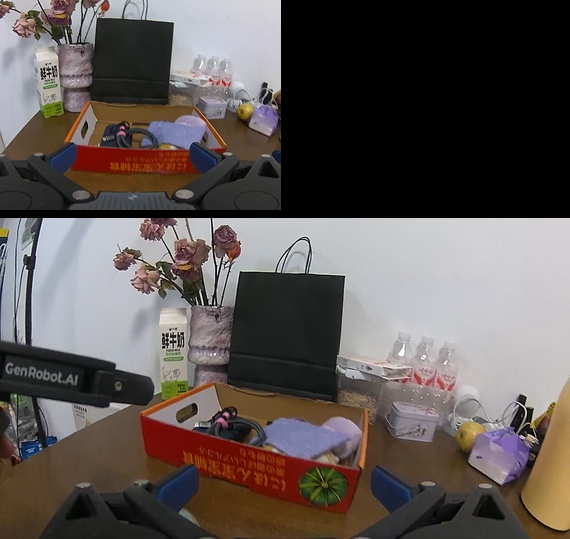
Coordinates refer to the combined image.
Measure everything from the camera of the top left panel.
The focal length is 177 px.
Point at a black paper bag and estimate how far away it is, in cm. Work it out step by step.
Pixel: (132, 60)
Opposite edges: (92, 58), (170, 64)
Span in pixels = √((170 - 92)² + (64 - 58)²) = 78 px
True span ≈ 25.4 cm
Depth = focal length · true span / span in pixels = 177 · 25.4 / 78 = 57.6 cm
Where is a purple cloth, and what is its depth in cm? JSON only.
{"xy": [171, 135], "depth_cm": 37.8}
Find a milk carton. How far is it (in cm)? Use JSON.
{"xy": [48, 82], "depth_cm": 52.1}
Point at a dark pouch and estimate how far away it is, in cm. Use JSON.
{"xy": [110, 132], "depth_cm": 42.0}
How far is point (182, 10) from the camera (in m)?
0.608
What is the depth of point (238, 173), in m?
0.081
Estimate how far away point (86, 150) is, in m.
0.313
